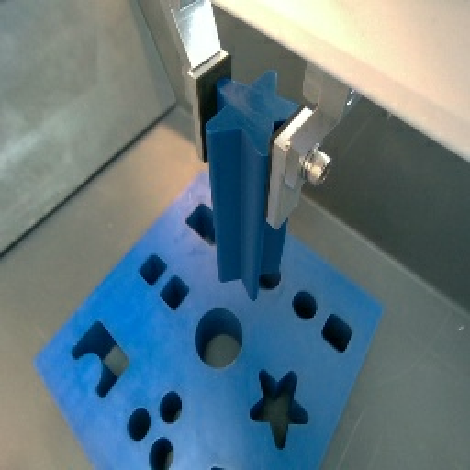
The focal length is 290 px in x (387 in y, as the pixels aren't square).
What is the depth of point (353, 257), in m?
0.346
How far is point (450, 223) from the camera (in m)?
0.282
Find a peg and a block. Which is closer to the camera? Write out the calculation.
Peg: pixel (245, 184), depth: about 12.8 cm
Block: pixel (158, 349), depth: about 25.5 cm
Depths: 12.8 < 25.5
Answer: peg
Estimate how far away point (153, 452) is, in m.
0.224
